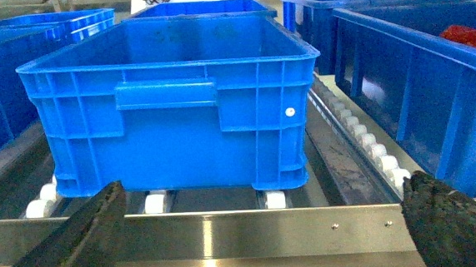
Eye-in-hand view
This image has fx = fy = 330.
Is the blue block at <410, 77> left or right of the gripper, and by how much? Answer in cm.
Should be 25.0 cm to the right.
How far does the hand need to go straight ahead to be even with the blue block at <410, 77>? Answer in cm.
Still 35.7 cm.
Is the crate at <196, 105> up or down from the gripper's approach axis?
The gripper should go down.
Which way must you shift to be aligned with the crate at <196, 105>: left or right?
It's left for the crate at <196, 105>.
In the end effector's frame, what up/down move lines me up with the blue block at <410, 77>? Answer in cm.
It's 9.3 cm down.
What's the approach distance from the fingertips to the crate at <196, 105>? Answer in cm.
Roughly 23.1 cm.
